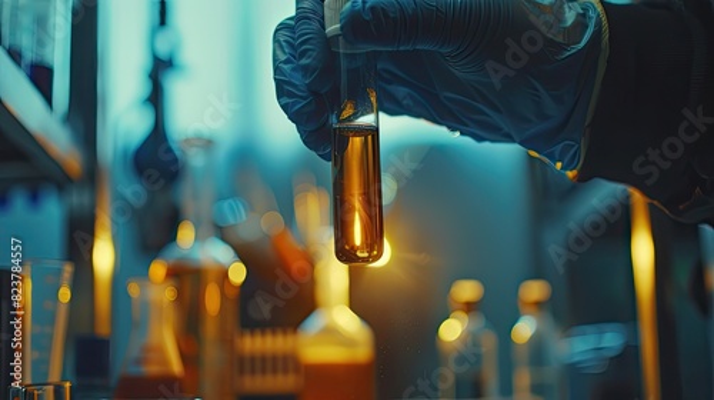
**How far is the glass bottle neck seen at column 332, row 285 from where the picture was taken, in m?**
1.44 metres

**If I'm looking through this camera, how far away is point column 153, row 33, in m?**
1.59 metres

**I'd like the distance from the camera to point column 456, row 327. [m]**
1.58 metres

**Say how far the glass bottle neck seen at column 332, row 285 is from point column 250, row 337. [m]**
0.14 metres

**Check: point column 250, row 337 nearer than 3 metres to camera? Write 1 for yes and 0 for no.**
1

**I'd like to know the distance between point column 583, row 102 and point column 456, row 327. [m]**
0.52 metres

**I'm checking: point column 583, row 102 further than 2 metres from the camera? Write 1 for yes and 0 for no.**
0

